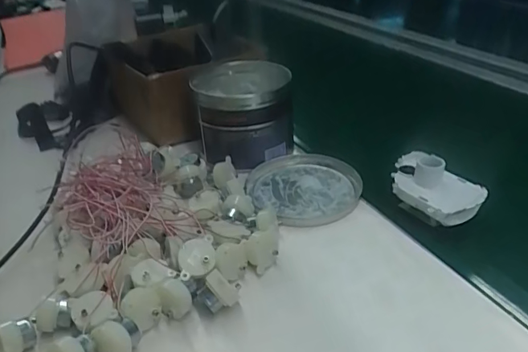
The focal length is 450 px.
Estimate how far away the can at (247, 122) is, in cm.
60.3
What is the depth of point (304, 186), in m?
0.523
